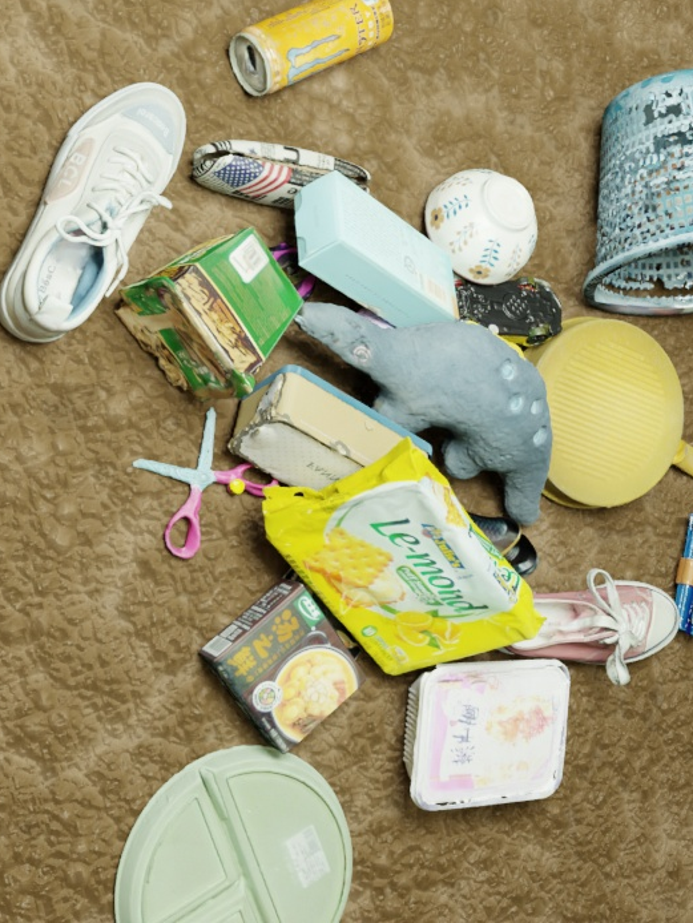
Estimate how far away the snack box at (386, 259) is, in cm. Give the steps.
Edges: (294, 202), (458, 314)
Physical span parallel to the image plane ≈ 17.4 cm
Apparent span = √((458 − 294)² + (314 − 202)²) = 199 px
Focal length ≈ 1220 px
Distance = focal length × physical span / apparent span = 1220 × 17.4 / 199 = 106.7 cm
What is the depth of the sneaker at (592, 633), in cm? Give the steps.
Edges: (533, 595), (674, 638)
Physical span parallel to the image plane ≈ 14.8 cm
Apparent span = √((674 − 533)² + (638 − 595)²) = 147 px
Distance = focal length × physical span / apparent span = 1220 × 14.8 / 147 = 122.8 cm
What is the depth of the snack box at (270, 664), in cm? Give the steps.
Edges: (243, 610), (329, 717)
Physical span parallel to the image plane ≈ 12.1 cm
Apparent span = √((329 − 243)² + (717 − 610)²) = 137 px
Distance = focal length × physical span / apparent span = 1220 × 12.1 / 137 = 107.8 cm
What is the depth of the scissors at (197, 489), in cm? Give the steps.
Edges: (162, 539), (252, 465)
Physical span parallel to the image plane ≈ 10.0 cm
Apparent span = √((252 − 162)² + (539 − 465)²) = 117 px
Distance = focal length × physical span / apparent span = 1220 × 10.0 / 117 = 104.3 cm
